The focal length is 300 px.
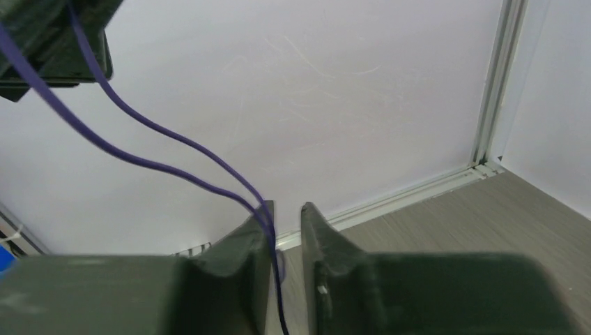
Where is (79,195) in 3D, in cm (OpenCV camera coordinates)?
(-38.8, 4.4, 54.7)

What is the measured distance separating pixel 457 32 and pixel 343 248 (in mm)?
666

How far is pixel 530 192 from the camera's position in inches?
25.54

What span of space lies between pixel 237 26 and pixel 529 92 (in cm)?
60.9

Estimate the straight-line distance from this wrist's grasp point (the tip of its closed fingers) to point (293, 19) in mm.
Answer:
437

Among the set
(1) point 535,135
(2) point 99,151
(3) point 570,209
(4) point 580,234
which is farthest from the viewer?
(1) point 535,135

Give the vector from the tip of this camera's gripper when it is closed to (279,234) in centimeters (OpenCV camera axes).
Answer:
(-2.8, 13.4, 58.4)

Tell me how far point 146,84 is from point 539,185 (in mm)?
819

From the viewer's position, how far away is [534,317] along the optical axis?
0.100 ft

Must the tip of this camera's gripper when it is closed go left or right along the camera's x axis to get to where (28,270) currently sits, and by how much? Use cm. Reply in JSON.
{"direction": "left", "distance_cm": 2.7}

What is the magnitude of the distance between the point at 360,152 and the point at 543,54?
39.4 centimetres

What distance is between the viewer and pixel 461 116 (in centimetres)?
71.5

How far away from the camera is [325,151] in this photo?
65.3 centimetres

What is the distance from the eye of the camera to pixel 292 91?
56.1 centimetres

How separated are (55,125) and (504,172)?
0.922 meters

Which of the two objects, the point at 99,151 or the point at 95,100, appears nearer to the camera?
the point at 95,100

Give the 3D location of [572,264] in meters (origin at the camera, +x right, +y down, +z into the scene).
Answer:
(0.478, 0.159, 0.509)

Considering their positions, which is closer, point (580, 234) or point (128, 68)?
point (128, 68)

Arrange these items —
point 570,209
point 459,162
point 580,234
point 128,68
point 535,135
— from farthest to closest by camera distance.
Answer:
point 459,162, point 535,135, point 570,209, point 580,234, point 128,68

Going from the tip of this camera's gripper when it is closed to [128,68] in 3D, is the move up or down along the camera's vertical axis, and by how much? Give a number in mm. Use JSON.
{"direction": "up", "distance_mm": 178}

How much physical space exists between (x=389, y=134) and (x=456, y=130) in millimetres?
191

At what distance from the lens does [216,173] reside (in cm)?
60.6

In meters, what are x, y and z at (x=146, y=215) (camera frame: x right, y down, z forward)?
(-0.295, 0.090, 0.611)

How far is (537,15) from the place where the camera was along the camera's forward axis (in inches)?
22.22

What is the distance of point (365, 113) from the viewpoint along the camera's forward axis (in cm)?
63.3

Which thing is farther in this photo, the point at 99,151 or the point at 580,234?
the point at 580,234

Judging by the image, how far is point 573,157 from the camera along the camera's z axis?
0.579 meters
